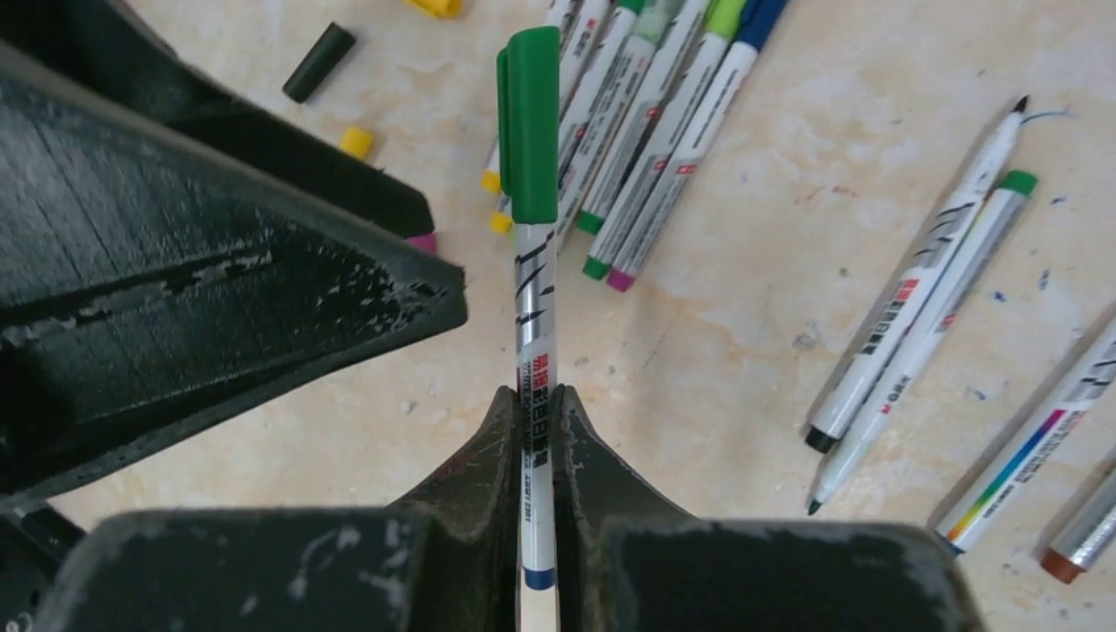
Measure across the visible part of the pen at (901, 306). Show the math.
Physical size ≈ 13.2 cm
Opposite edges: (815, 448), (1025, 104)
Size in pixels = √((1025 − 815)² + (448 − 104)²) = 403 px
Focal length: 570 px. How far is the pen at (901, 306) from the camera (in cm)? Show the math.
Depth = focal length × physical size / size in pixels = 570 × 13.2 / 403 = 18.7 cm
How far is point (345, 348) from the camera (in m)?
0.10
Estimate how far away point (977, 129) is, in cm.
19.2
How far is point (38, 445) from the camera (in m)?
0.09
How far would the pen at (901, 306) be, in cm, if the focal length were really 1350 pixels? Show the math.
Depth = focal length × physical size / size in pixels = 1350 × 13.2 / 403 = 44.2 cm
